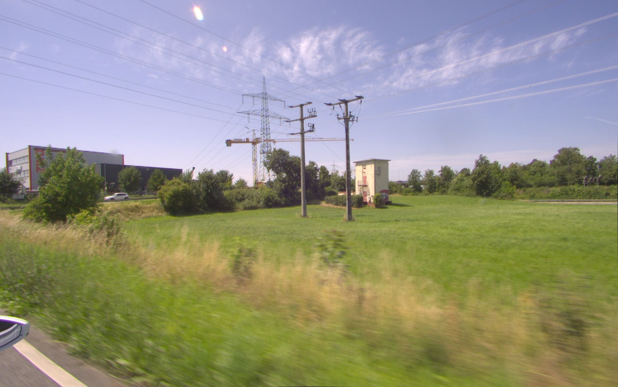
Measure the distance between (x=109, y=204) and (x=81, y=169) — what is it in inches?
358

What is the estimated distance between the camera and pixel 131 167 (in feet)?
257

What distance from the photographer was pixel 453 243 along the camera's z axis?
709 inches

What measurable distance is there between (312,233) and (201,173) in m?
48.4

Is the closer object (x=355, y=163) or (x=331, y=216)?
(x=331, y=216)

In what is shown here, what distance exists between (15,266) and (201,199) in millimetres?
58674

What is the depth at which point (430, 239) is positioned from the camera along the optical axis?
63.5 ft

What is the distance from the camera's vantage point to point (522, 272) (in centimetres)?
1143

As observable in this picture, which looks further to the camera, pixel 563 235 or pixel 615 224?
pixel 615 224

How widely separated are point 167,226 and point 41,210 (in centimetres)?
1396

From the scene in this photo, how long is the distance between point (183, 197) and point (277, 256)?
4712 cm

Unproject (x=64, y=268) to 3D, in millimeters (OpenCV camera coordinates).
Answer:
(-3782, 1021, 4876)

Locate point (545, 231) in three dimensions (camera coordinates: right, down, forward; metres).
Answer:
(17.56, 2.31, 23.51)

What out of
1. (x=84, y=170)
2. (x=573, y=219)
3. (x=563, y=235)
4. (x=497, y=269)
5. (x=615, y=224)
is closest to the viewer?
(x=497, y=269)

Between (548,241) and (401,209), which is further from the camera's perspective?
(401,209)

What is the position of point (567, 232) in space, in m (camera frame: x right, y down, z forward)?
(17.71, 2.19, 21.69)

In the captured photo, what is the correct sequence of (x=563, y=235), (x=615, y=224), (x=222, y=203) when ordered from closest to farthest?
(x=563, y=235) < (x=615, y=224) < (x=222, y=203)

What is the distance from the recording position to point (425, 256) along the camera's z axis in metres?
14.8

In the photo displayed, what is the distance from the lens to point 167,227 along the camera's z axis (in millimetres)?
31178

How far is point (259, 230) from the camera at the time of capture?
2622 cm

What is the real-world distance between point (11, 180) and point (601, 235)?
278 ft

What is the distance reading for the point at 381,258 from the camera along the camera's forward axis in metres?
14.5

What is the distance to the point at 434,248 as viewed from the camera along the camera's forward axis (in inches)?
686
